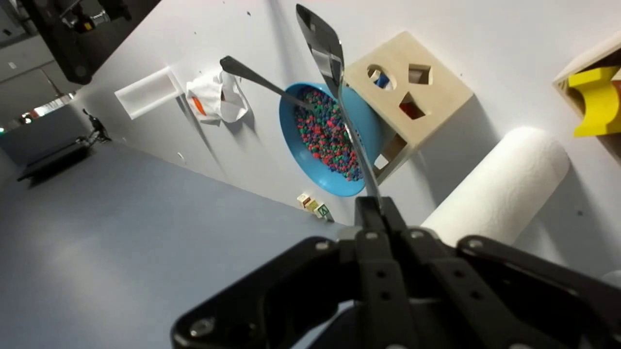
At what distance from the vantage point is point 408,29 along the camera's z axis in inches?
21.04

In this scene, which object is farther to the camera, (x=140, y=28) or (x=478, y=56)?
(x=140, y=28)

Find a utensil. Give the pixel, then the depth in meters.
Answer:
(250, 76), 0.503 meters

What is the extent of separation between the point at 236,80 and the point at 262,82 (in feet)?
1.837

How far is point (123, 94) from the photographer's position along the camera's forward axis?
1.322 metres

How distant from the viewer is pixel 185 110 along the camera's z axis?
155.6cm

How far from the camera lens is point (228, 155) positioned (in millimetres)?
1490

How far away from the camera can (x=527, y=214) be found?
40.4 centimetres

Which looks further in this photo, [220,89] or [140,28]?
[140,28]

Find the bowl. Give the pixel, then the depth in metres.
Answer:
(367, 112), 0.464 metres

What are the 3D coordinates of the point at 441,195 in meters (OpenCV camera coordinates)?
(0.248, 0.035, 0.690)

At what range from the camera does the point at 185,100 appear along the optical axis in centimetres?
148.9

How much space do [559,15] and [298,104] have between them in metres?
0.321

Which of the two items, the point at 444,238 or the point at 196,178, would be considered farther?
the point at 196,178

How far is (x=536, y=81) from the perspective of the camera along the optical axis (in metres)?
0.448

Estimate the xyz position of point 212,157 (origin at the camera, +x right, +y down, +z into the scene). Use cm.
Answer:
(-47.6, -9.3, 167.4)

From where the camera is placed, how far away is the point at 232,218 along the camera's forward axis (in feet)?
4.664

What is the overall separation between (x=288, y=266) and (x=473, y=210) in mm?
331

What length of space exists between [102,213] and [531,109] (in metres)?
2.411
